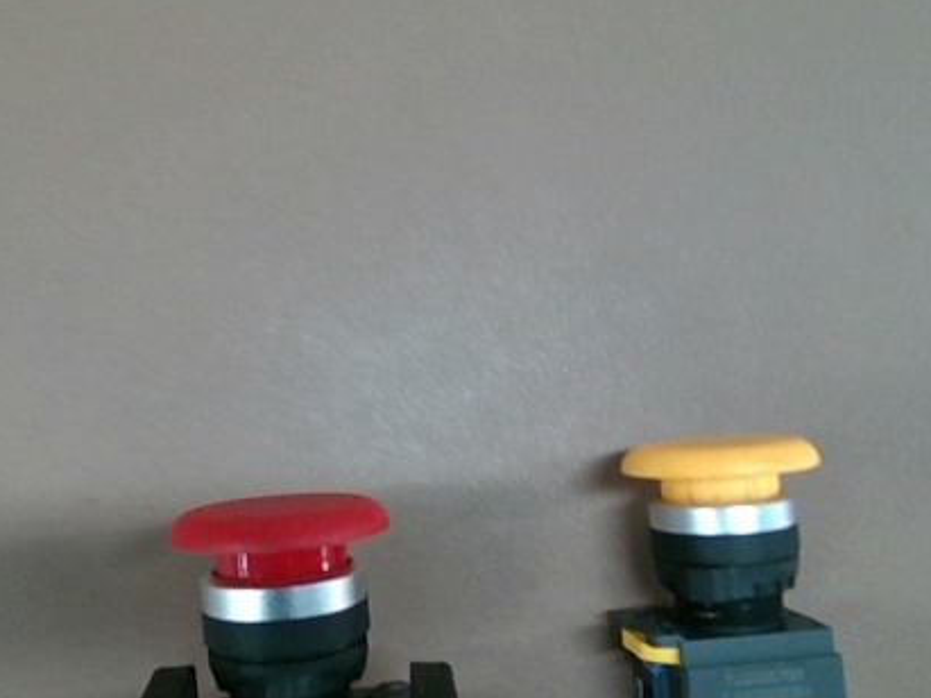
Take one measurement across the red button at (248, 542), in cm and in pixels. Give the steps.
True size: about 3.1 cm
Edges: (173, 545), (359, 538)
Size in pixels = sqrt((359 - 173)^2 + (545 - 538)^2) = 186 px
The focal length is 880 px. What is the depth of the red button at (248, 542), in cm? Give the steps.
Depth = focal length * true size / size in pixels = 880 * 3.1 / 186 = 14.7 cm
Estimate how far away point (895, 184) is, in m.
0.209
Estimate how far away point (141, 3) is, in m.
0.203
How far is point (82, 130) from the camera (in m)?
0.200
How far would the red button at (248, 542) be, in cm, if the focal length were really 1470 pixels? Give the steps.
Depth = focal length * true size / size in pixels = 1470 * 3.1 / 186 = 24.5 cm
